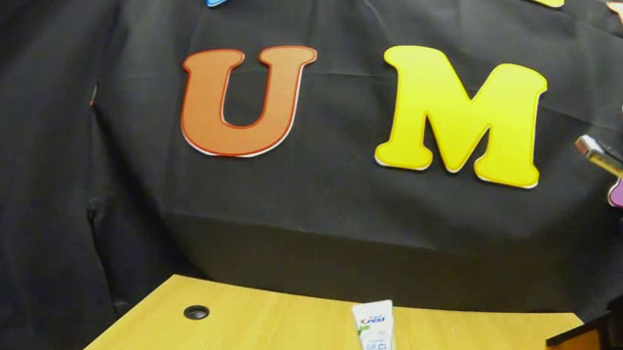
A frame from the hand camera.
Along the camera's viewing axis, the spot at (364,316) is 33.0 centimeters out.
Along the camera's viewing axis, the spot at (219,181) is 65.8 centimeters out.
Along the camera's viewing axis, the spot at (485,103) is 56.4 centimeters out.
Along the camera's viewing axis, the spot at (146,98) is 66.0 centimeters out.
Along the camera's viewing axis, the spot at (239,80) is 65.4 centimeters out.
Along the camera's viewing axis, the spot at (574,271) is 54.6 centimeters out.
